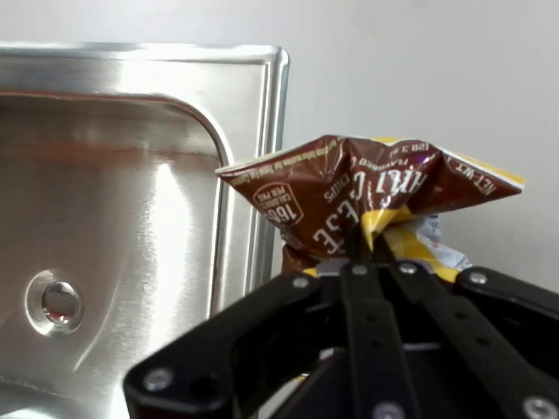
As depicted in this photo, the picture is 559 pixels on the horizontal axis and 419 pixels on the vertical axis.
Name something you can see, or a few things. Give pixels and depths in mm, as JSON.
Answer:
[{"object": "sink", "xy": [244, 104], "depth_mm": 246}]

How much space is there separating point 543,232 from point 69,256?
372 millimetres

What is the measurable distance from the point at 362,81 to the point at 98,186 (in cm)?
25.4

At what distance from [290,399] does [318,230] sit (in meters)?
0.074

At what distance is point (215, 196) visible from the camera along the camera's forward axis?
356 millimetres

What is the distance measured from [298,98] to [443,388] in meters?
0.197

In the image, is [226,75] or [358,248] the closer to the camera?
[358,248]

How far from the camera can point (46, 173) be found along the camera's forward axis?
15.39 inches

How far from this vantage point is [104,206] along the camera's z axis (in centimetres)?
38.0

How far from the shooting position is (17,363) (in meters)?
0.406

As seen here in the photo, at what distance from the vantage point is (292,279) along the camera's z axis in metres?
0.121

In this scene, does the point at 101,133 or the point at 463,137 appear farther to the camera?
the point at 101,133

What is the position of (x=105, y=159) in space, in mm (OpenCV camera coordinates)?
(-153, -44, 377)

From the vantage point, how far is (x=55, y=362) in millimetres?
396

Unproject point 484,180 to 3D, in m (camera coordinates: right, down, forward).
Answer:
(0.068, -0.010, 0.142)

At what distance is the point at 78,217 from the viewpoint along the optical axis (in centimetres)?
38.7

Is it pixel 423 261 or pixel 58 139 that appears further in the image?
pixel 58 139

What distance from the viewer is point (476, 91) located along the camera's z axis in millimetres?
231
